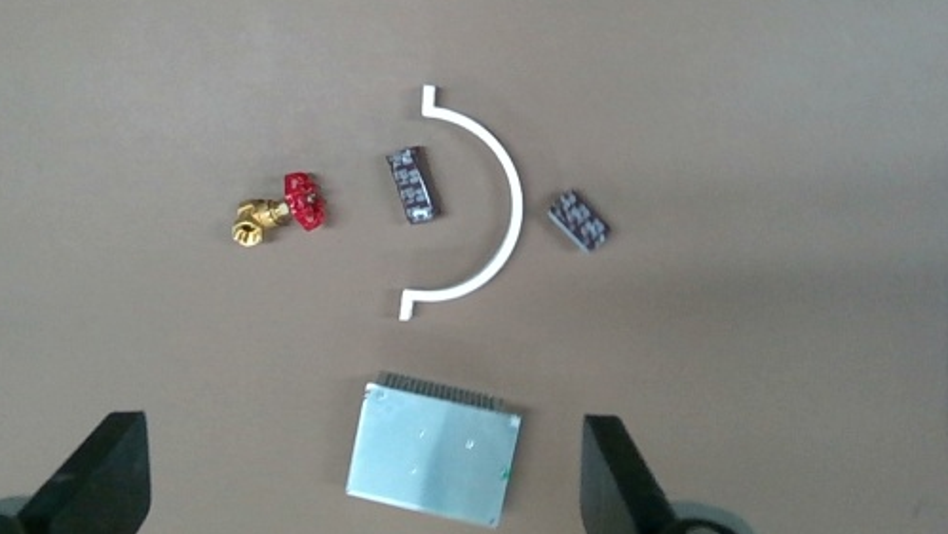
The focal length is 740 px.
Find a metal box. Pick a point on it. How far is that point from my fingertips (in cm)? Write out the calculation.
Where the fingertips would meet: at (364, 455), depth ≈ 16.4 cm
Metal box: at (432, 443), depth ≈ 61.3 cm
Ahead = object depth - fingertip depth = 61.3 - 16.4 = 44.9 cm
Right of the fingertips ≈ 2.8 cm
Down from the fingertips ≈ 16.0 cm
Total distance = sqrt(ahead^2 + right^2 + down^2) = sqrt(44.9^2 + 2.8^2 + 16.0^2) = 47.7 cm
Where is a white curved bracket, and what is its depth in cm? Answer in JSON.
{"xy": [432, 111], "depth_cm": 61.6}
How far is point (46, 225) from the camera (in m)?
0.67
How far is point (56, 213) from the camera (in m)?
0.67
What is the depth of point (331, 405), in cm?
65.7
